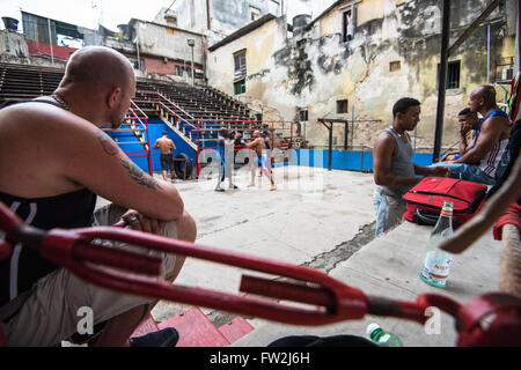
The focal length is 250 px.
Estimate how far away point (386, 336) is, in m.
1.036
